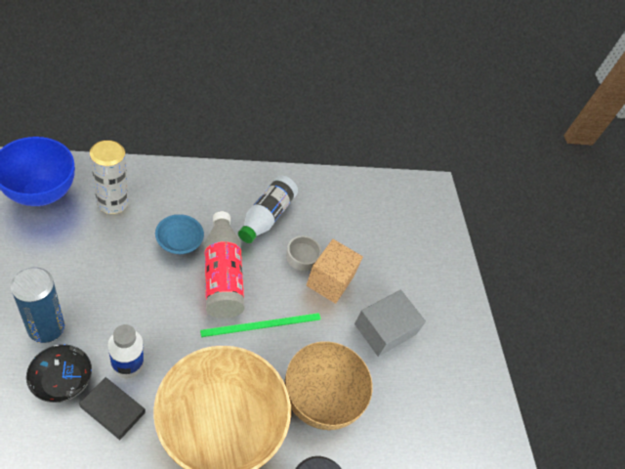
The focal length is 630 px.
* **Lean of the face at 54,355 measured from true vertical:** 38 deg
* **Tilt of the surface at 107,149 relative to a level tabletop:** 0 deg
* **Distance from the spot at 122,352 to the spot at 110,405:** 8.1 centimeters
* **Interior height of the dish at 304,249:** 1.8 centimeters
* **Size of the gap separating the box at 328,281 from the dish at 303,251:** 0.5 centimeters
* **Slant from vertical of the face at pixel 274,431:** 20 deg
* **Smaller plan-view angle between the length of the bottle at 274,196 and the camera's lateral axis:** 61 deg
